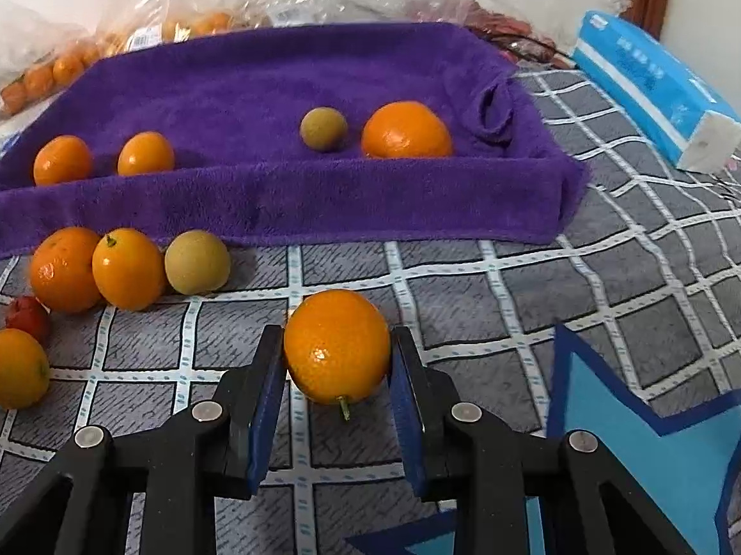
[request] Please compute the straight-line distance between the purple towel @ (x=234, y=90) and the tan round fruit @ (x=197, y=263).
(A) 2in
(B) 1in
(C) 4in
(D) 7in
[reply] D
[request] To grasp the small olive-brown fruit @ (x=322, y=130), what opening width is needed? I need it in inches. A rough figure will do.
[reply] 1in
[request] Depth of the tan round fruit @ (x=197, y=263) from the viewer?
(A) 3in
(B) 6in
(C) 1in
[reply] B
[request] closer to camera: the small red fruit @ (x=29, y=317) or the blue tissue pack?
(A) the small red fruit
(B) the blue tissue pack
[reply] A
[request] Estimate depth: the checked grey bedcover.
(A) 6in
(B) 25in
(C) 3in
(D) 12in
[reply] A
